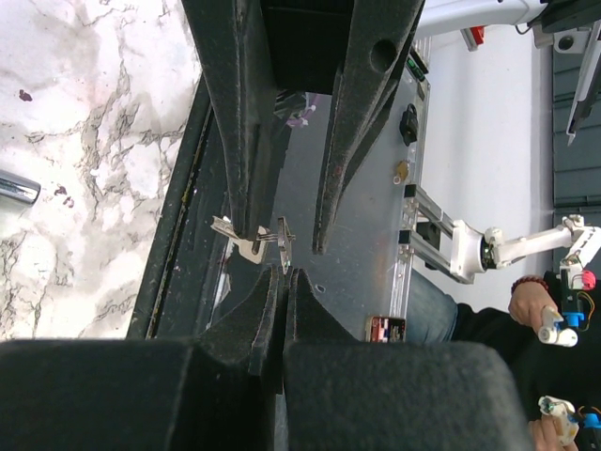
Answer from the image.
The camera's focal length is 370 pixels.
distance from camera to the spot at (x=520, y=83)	206 centimetres.
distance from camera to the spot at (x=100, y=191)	34 centimetres.
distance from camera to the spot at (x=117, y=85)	35 centimetres.
